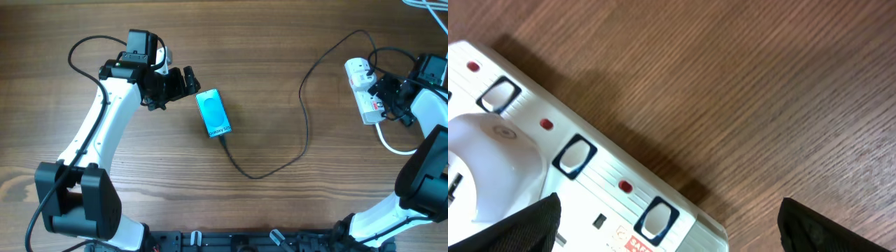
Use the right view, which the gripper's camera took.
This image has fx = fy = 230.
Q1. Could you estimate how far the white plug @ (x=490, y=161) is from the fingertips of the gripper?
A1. 2.9 inches

